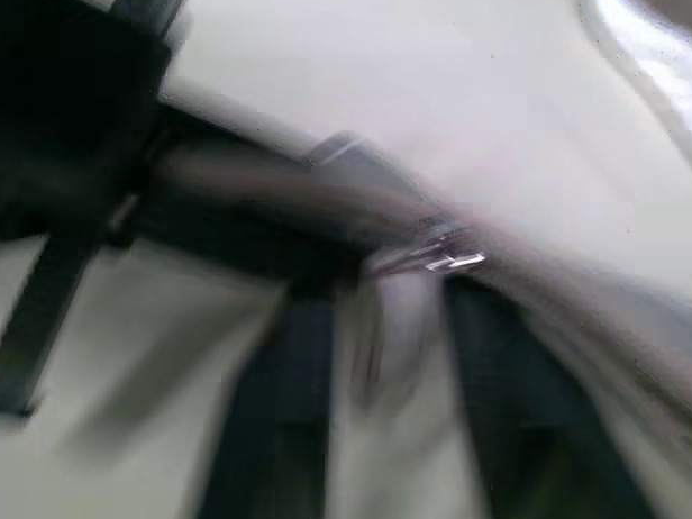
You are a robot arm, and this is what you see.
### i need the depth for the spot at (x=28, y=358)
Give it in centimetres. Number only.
8.2

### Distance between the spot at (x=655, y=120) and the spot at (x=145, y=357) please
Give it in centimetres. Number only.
33.6

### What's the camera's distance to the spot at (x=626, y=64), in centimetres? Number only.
30.9

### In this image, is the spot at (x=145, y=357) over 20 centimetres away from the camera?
No

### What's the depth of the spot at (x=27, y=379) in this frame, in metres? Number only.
0.081

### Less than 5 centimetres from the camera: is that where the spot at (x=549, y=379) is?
No

